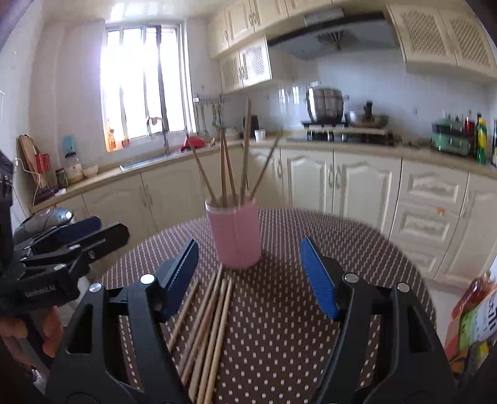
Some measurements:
Prompt: What's the pink cup's width? Report lengths in inches. Roughly is fine. Leave out the unit.
Response: 3

Prompt: What length does the pink cup have? Report lengths in inches. Roughly is fine. Leave out the unit.
Response: 5

